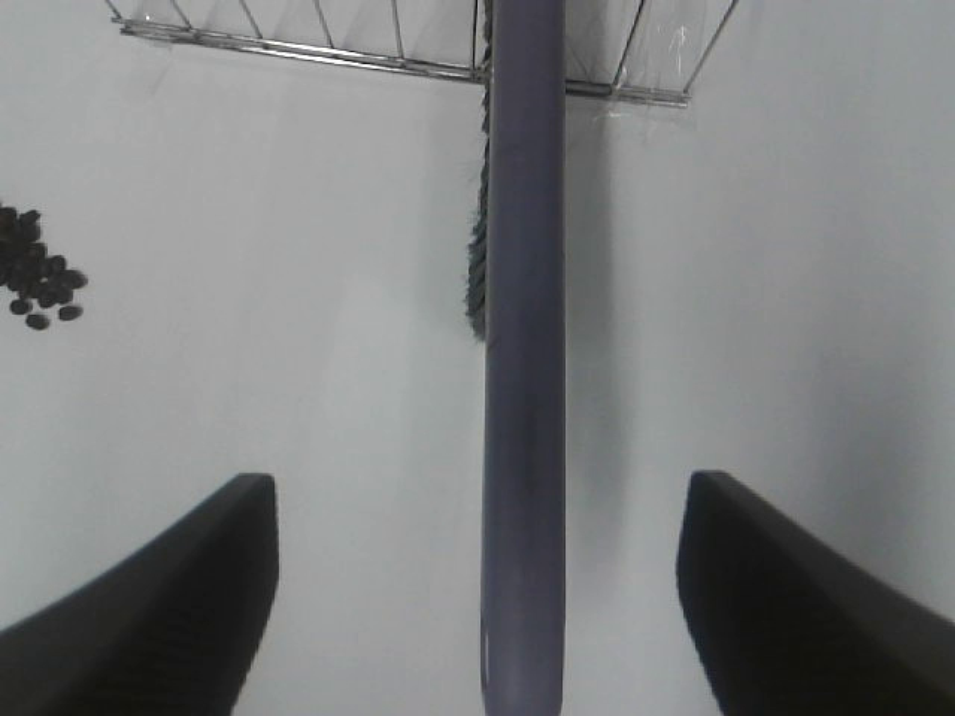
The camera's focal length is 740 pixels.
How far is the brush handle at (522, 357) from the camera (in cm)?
25.9
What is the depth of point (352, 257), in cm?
38.8
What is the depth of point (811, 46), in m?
0.394
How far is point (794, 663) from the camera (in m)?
0.085
